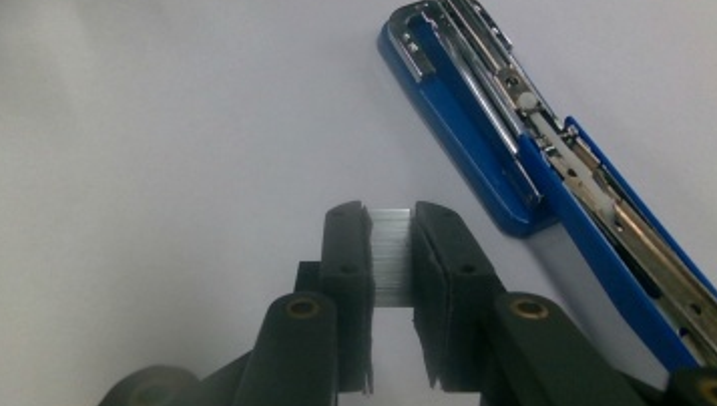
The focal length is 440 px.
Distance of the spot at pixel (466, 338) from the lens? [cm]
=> ~7.3 centimeters
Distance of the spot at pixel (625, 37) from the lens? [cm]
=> ~24.4 centimeters
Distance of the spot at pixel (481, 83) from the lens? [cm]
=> ~19.4 centimeters
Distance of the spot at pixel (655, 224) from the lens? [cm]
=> ~15.6 centimeters
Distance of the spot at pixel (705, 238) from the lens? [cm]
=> ~19.1 centimeters
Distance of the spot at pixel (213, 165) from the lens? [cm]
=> ~20.1 centimeters
